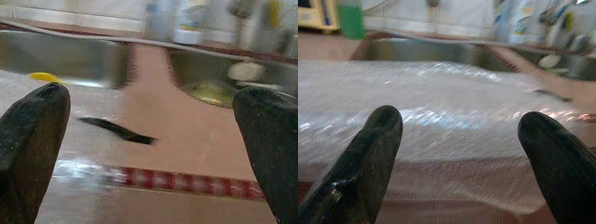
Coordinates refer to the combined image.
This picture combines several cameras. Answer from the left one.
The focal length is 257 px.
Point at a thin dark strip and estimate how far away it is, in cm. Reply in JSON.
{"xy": [115, 129], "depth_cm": 30.1}
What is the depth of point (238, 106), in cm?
10.0
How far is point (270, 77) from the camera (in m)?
0.69
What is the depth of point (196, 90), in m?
0.69
